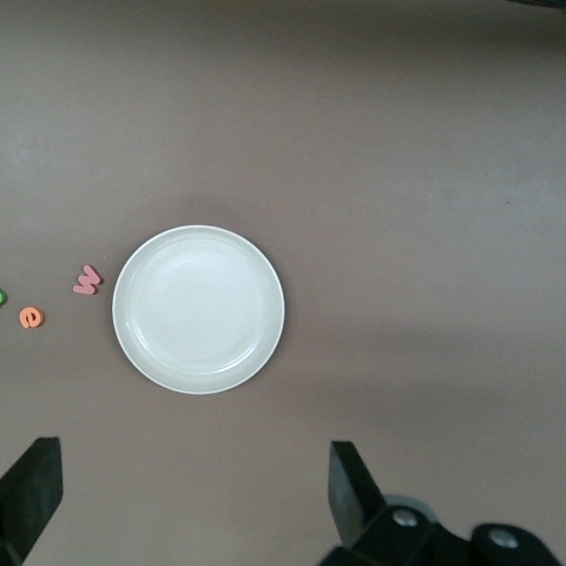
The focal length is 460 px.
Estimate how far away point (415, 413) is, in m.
0.569
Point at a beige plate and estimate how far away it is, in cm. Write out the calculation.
Position in the image: (198, 308)
Endpoints: (112, 310), (284, 310)
Apparent size = 284 - 112 = 172 px
Actual size: about 20.2 cm
Depth = focal length * actual size / apparent size = 460 * 20.2 / 172 = 54.0 cm
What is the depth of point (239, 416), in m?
0.574
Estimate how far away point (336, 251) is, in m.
0.546
